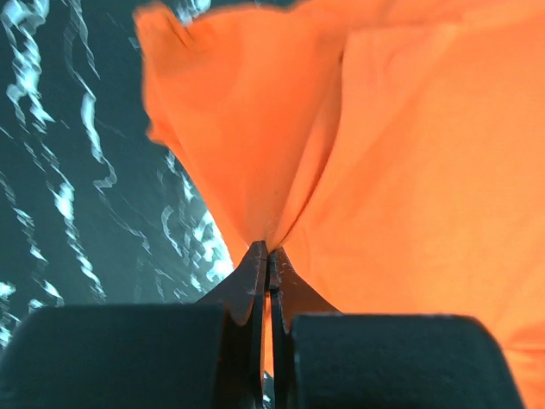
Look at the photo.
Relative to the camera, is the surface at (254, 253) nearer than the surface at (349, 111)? Yes.
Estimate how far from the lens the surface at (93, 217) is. 27.5cm.
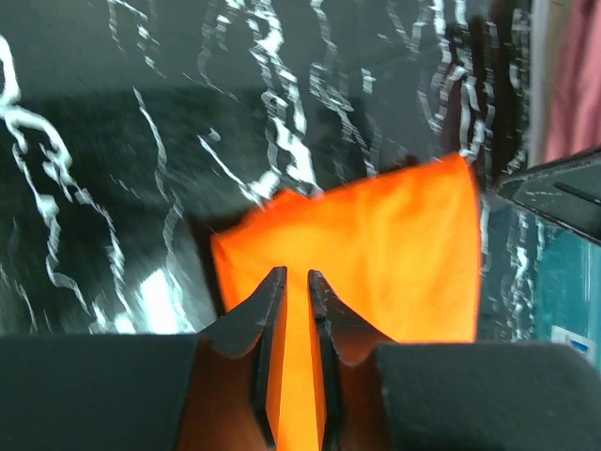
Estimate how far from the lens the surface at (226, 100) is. 20.4cm.
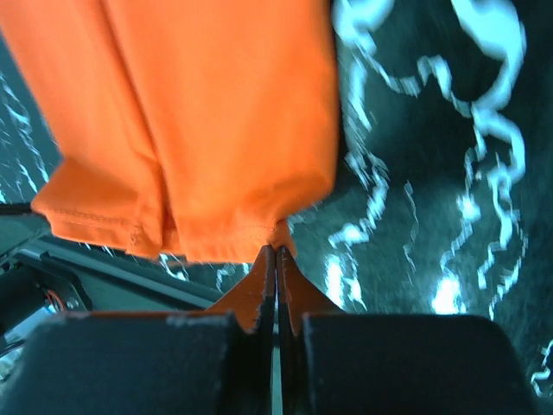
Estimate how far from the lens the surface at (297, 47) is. 13.8cm.
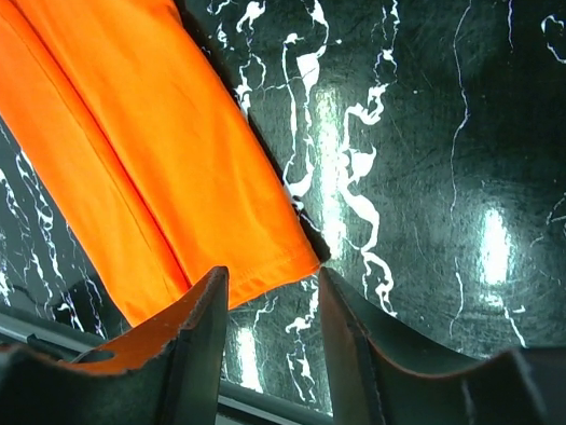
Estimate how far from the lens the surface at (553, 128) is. 19.8cm.
